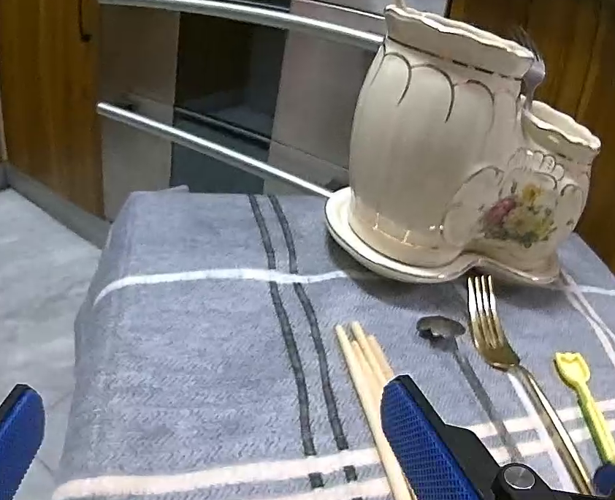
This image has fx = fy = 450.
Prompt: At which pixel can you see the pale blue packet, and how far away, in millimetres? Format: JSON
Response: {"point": null, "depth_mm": null}

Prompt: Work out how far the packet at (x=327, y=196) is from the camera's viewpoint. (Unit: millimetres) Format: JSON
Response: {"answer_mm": null}

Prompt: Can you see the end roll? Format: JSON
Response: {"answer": false}

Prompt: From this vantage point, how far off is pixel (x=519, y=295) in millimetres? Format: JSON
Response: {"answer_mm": 300}

